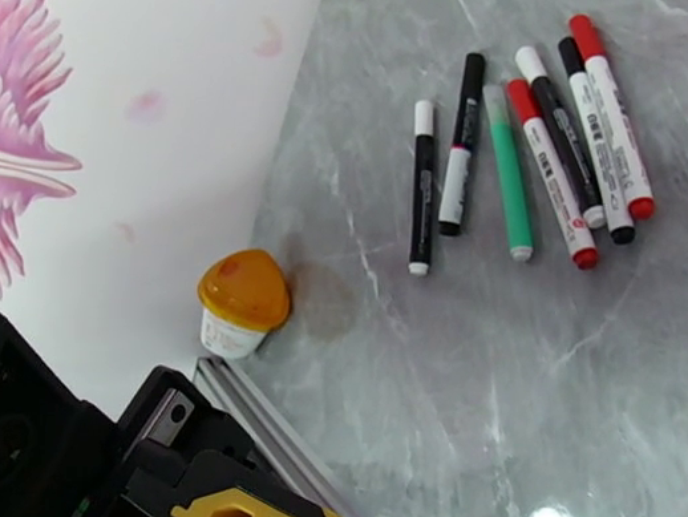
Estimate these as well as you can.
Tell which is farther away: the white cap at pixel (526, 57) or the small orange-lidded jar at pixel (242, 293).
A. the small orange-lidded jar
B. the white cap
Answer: A
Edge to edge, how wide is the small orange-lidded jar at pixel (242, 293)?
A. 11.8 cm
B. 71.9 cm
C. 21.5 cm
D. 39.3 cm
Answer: A
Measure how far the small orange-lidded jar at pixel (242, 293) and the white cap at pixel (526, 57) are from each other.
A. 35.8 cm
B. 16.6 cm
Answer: A
